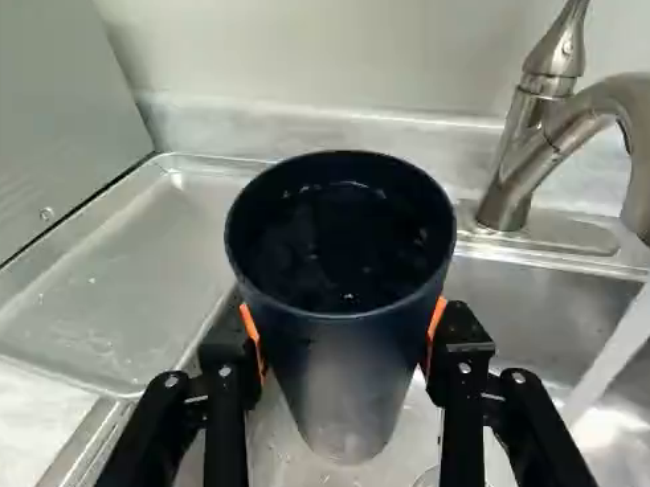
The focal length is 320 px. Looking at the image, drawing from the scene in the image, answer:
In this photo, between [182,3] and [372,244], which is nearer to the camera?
[372,244]

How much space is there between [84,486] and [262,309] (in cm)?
22.5

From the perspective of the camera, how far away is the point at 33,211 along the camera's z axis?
0.339 meters

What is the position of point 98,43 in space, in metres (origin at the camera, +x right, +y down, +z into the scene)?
(-0.263, -0.234, 0.370)

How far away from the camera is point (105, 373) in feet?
0.855

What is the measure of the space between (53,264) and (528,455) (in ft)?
1.445

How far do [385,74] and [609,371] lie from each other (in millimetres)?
368

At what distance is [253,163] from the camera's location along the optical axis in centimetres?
46.0

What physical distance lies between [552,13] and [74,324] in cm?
55.6

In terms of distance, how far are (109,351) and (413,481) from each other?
0.356 metres

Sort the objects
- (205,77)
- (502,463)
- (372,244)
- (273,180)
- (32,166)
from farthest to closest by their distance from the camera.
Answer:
1. (205,77)
2. (502,463)
3. (32,166)
4. (372,244)
5. (273,180)

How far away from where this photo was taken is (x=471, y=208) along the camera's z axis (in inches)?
14.80

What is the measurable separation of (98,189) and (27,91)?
0.131 metres

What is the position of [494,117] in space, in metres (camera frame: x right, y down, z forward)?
(0.212, -0.159, 0.380)

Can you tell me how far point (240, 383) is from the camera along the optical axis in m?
0.125

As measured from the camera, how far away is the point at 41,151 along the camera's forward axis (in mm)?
338

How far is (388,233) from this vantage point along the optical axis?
0.141m

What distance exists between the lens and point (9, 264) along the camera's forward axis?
0.324m

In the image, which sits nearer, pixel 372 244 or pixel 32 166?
pixel 372 244

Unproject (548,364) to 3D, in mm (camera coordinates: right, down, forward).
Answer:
(291, 158, 400)

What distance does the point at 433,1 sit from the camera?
32.4 cm

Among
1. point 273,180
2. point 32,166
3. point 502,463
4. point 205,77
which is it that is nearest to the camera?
point 273,180
